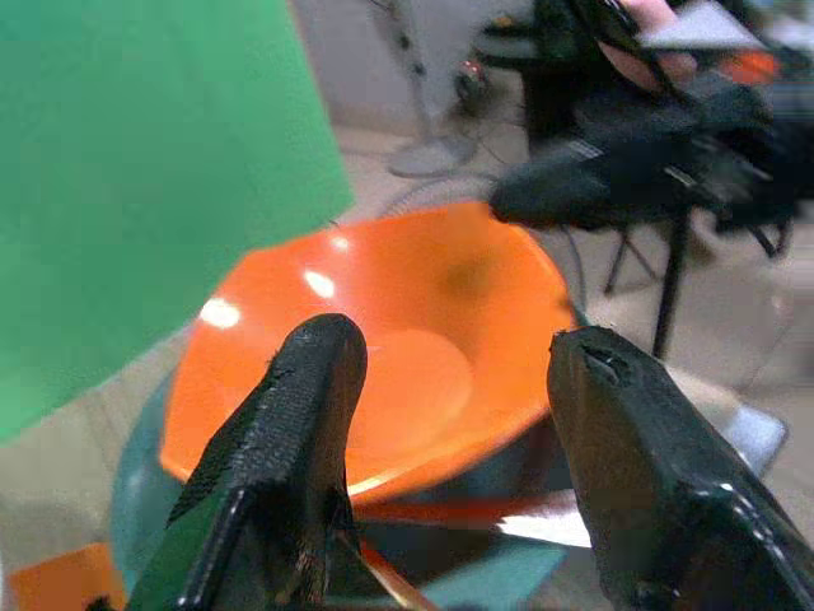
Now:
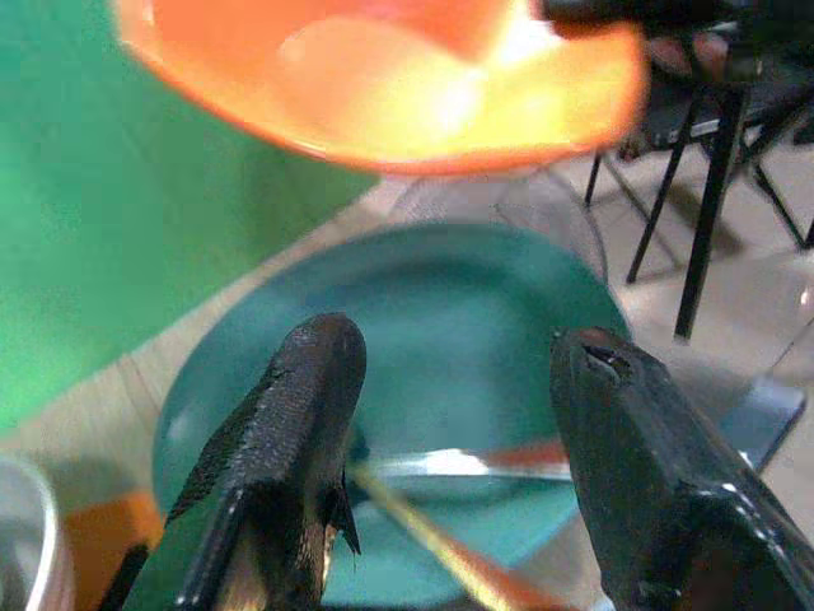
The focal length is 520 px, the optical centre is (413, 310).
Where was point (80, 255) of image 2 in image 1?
[38, 286]
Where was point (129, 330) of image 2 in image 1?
[92, 362]
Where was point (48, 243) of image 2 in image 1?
[2, 275]
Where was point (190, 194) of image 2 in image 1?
[155, 219]
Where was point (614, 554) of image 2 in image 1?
on the gripper
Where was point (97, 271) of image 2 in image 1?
[56, 302]
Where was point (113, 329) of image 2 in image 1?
[75, 362]
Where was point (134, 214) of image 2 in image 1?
[95, 242]
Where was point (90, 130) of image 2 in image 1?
[46, 156]
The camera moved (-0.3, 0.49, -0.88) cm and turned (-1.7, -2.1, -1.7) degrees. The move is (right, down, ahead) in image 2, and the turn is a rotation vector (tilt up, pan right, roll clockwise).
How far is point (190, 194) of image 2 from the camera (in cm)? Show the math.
Same point in image 1: (155, 219)
Lens distortion: small
Without the rotation = (155, 219) rotated by (1.7, 2.1, 1.7) degrees = (180, 197)
Shift in x = 180 − 190 = -10 px
Pixels from centre = 180 − 413 = -233 px
Depth = (focal length × move right − pixels from centre × move ahead) / shift = (520 × (-0.3) − (-233) × (-0.88)) / (-10) = (-156 − 205.04) / (-10) = -361.04 / (-10) = 36.1 cm
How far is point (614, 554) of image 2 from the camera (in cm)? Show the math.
Same point in image 1: it moves with the camera, so can't triangulate
Depth by eye ≈ 7.3 cm
